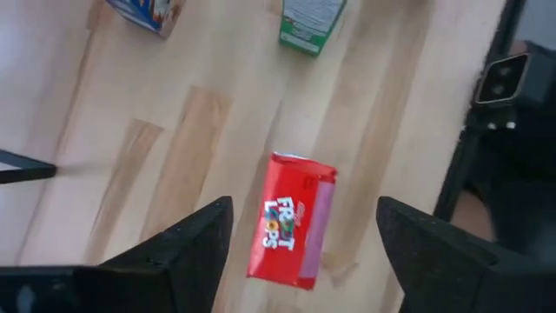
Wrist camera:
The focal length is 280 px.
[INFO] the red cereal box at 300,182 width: 0.038 m
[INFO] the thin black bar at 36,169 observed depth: 0.243 m
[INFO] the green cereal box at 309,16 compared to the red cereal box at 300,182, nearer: the red cereal box
